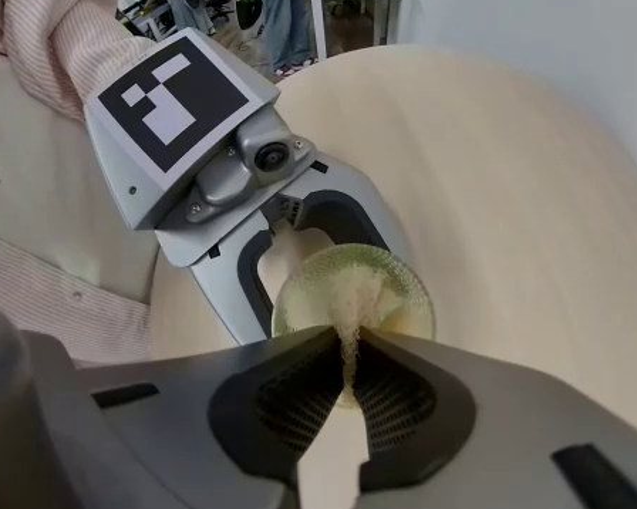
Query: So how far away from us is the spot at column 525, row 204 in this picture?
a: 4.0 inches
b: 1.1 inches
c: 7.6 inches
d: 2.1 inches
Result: c
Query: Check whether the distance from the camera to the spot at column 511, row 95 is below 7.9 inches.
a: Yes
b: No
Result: b
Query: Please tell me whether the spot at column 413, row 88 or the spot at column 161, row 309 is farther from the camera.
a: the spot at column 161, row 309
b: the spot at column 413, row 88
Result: b
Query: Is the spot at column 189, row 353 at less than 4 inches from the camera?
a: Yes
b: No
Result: b
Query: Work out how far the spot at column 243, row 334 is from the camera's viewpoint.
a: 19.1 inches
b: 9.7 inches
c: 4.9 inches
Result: c
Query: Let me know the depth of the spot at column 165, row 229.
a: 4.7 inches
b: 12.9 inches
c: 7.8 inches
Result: a
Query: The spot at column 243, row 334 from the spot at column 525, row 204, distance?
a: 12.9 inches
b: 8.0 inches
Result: a
